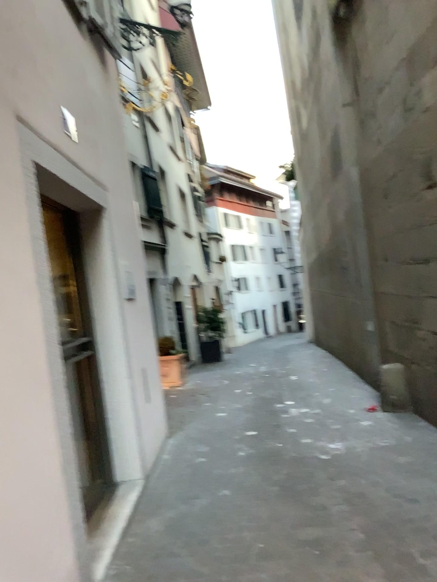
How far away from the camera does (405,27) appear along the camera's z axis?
13.1 ft

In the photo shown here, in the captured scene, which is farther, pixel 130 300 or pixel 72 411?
pixel 130 300

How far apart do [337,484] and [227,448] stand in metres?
1.29

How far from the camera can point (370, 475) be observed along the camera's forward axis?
334 centimetres

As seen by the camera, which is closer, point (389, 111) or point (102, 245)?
point (102, 245)

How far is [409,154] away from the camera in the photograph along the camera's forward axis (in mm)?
4172

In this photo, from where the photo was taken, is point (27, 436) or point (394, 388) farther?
point (394, 388)

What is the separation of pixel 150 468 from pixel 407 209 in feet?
10.2

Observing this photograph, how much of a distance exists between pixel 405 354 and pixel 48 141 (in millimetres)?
3687

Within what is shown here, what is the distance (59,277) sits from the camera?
11.5 feet

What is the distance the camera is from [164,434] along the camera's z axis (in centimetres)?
463

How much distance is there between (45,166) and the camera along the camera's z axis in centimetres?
244

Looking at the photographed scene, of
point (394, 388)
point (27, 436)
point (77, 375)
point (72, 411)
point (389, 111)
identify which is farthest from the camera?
point (394, 388)

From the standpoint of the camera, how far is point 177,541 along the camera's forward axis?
2.72 meters

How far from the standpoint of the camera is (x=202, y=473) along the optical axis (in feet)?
12.4

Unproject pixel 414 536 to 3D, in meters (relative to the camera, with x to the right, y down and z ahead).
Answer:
(1.01, 1.30, 2.50)

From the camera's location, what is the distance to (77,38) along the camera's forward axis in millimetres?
3420

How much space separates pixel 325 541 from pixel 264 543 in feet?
1.07

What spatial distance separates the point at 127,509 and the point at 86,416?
2.46 ft

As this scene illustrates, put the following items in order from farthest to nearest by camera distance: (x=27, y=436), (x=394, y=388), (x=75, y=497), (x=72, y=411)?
1. (x=394, y=388)
2. (x=72, y=411)
3. (x=75, y=497)
4. (x=27, y=436)

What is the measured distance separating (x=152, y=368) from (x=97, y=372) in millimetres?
942

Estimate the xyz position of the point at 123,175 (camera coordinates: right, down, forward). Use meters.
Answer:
(-0.87, -1.01, 4.46)

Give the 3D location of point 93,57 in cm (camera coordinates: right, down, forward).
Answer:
(-100, -183, 389)
